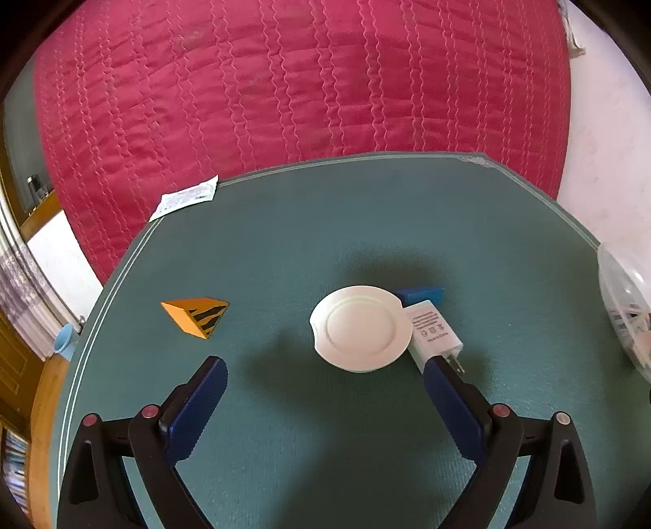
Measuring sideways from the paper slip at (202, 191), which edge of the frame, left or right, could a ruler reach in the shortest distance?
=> left
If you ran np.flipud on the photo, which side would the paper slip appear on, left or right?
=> left
